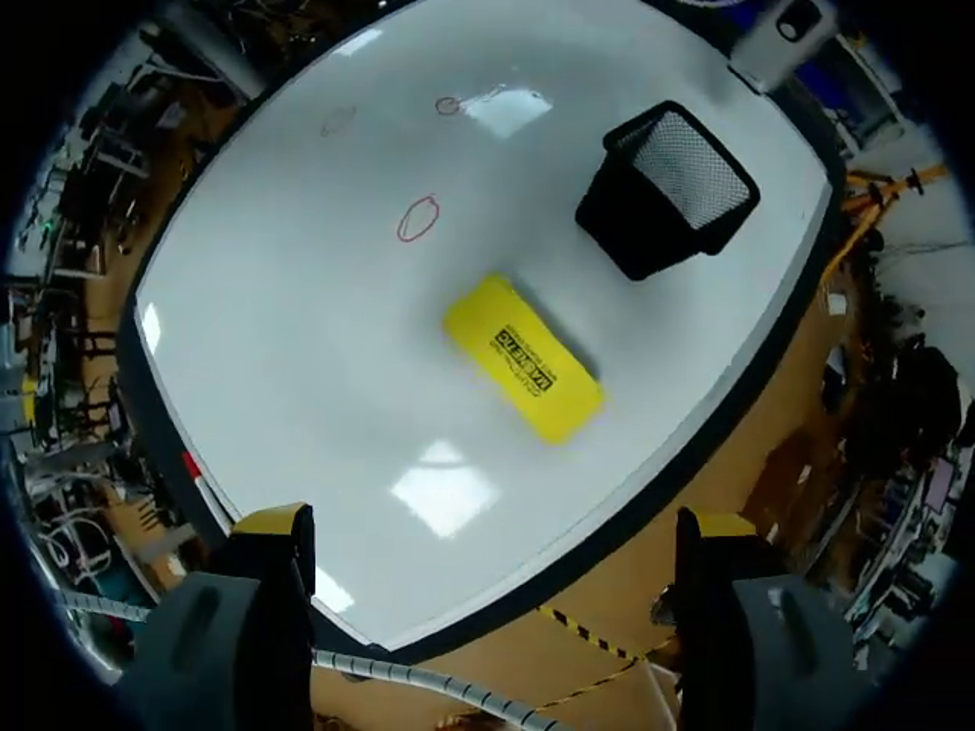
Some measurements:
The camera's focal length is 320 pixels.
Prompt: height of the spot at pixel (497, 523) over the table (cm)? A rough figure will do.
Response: It's 0 centimeters up.

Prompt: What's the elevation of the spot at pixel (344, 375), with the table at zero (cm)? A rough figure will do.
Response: It's 0 centimeters up.

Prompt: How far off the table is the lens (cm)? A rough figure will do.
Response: The camera is at 22 centimeters.

